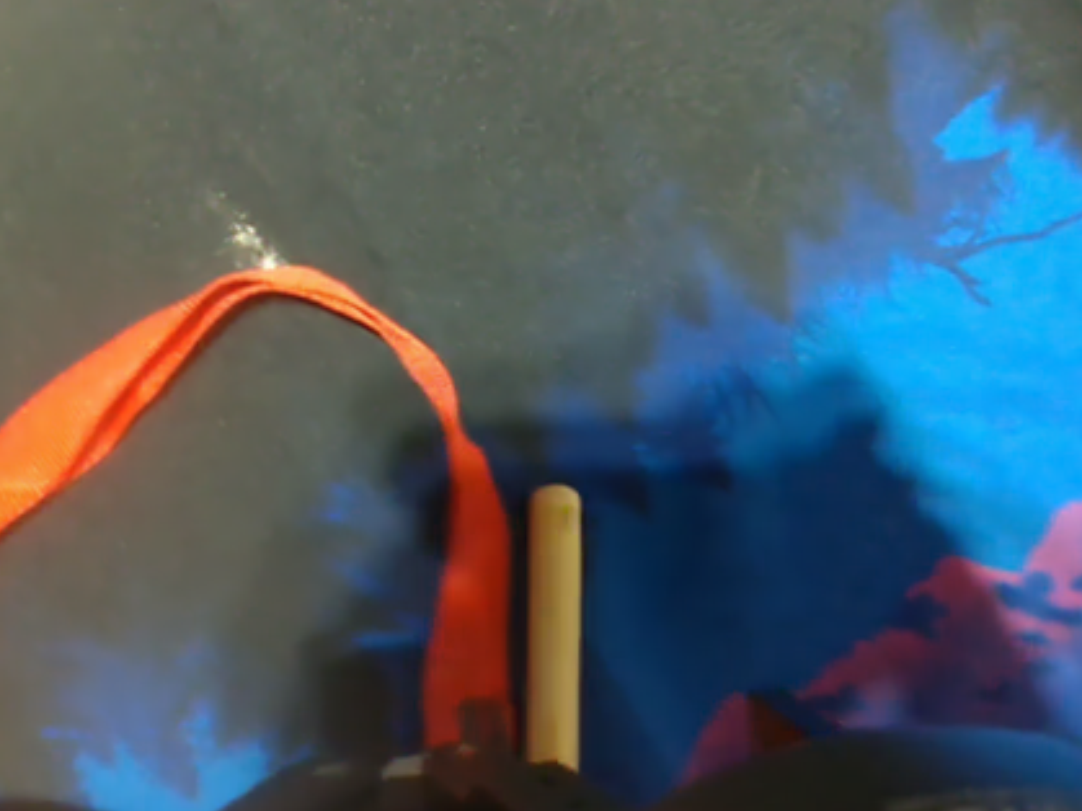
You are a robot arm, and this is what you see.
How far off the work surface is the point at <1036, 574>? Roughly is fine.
Approx. 0 centimeters
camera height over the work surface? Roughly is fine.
Approx. 33 centimeters
